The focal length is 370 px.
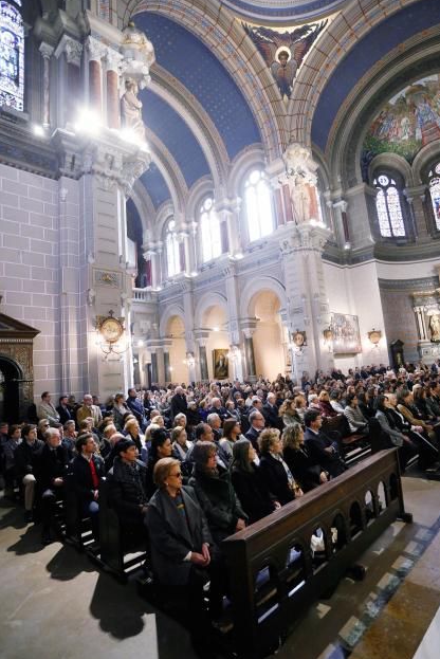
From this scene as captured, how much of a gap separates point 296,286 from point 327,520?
42.1 ft

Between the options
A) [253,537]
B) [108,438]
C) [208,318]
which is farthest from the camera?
[208,318]

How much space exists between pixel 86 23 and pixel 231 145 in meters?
10.0

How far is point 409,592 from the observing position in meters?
2.50

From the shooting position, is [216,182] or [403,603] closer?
[403,603]

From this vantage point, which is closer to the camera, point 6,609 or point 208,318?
point 6,609

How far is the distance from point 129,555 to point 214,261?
15806 mm

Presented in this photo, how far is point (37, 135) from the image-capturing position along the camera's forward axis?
8.56 meters

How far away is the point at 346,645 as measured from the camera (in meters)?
2.09

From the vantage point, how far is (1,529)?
4.35 meters

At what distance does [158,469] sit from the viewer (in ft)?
8.19

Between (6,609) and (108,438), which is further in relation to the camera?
(108,438)

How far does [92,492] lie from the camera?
12.2ft

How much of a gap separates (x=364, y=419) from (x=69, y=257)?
724 centimetres

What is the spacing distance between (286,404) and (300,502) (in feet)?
10.6

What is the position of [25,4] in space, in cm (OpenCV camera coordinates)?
(-487, -816, 933)

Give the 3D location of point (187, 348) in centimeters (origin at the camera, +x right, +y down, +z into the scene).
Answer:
(-168, 100, 1933)

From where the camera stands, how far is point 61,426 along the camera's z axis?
251 inches

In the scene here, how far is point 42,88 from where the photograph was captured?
9.10 m

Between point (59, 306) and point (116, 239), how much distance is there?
2063mm

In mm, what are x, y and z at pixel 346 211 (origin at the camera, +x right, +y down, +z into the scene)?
(6566, -6146, 18846)

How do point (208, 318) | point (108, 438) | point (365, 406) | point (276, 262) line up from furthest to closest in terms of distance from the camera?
point (208, 318)
point (276, 262)
point (365, 406)
point (108, 438)

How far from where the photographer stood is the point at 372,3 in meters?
14.7
